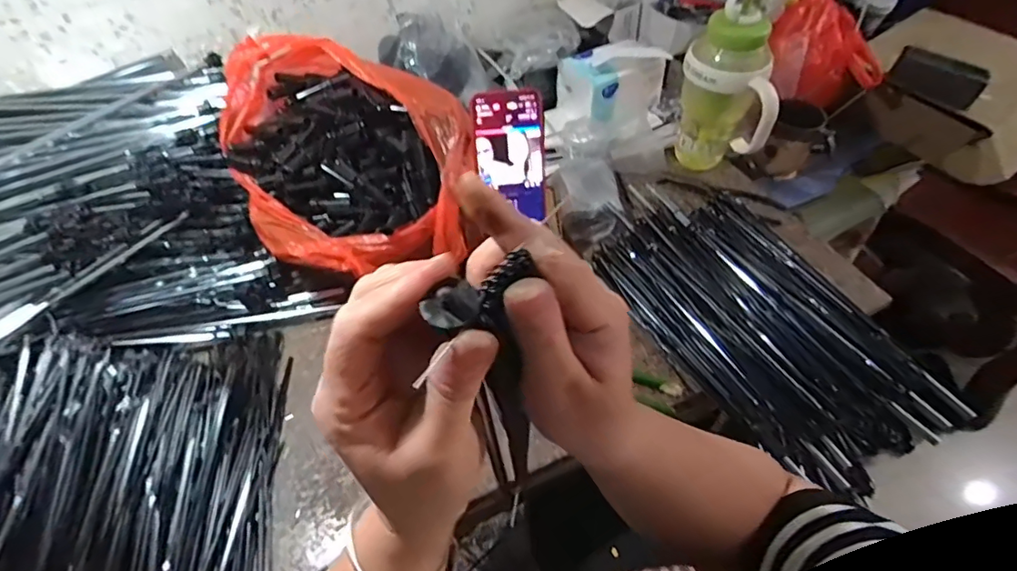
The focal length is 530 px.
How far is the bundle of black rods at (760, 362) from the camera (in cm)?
59.2
